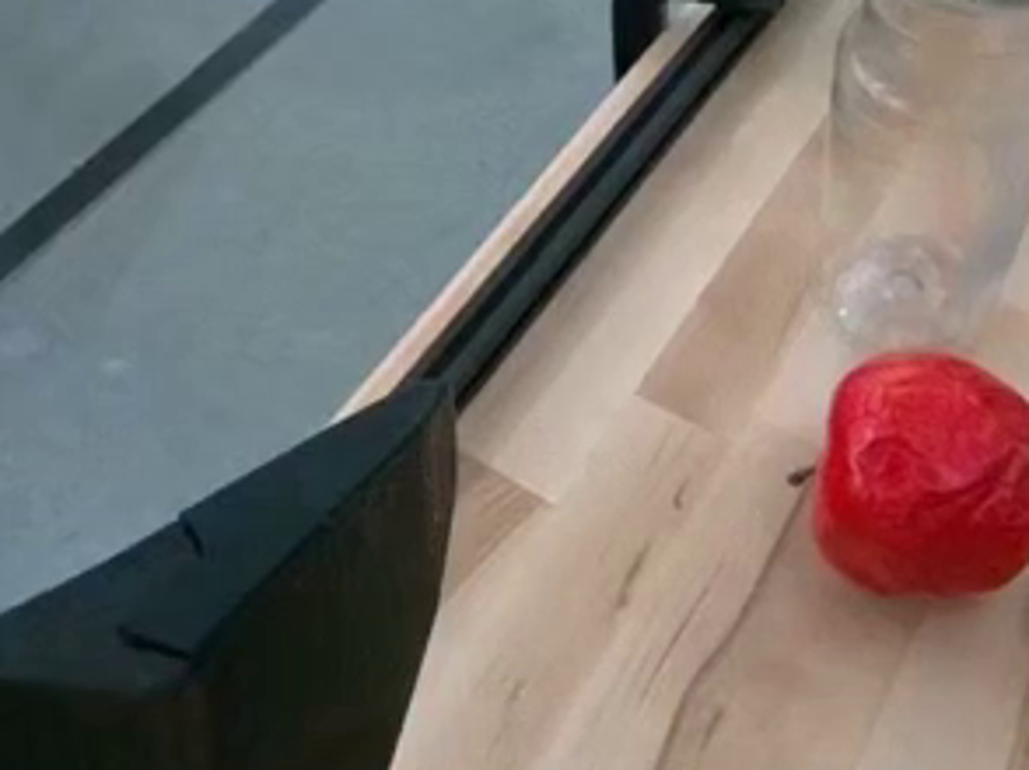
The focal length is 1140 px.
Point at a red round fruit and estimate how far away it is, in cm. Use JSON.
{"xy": [925, 509], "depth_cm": 33.7}
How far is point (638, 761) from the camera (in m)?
0.359
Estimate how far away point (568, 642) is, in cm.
38.4
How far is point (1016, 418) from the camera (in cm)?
35.5
